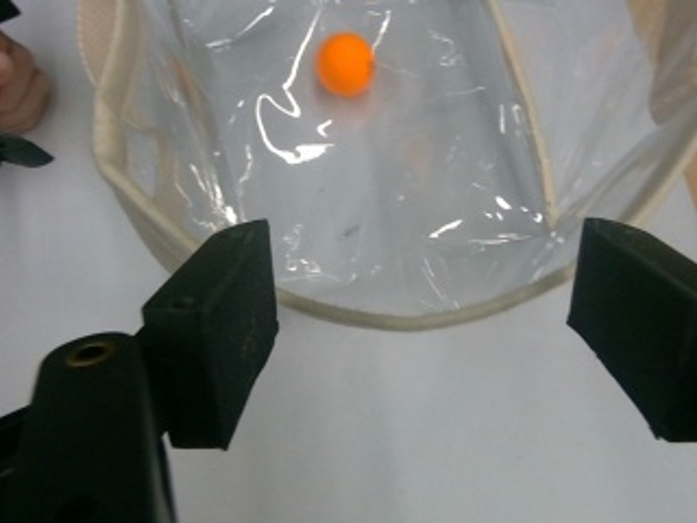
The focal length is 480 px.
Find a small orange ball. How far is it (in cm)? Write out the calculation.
Location: (345, 53)
Edges: (345, 33), (345, 96)
Span in the image = 96 − 33 = 63 px
Actual span ≈ 4.1 cm
Distance from the camera = focal length × actual span ÷ span in the image = 480 × 4.1 ÷ 63 = 31.2 cm
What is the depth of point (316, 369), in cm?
31.1
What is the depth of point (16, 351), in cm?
30.8
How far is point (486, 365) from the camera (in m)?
0.315
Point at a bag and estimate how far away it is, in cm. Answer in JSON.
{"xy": [526, 125], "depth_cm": 34.4}
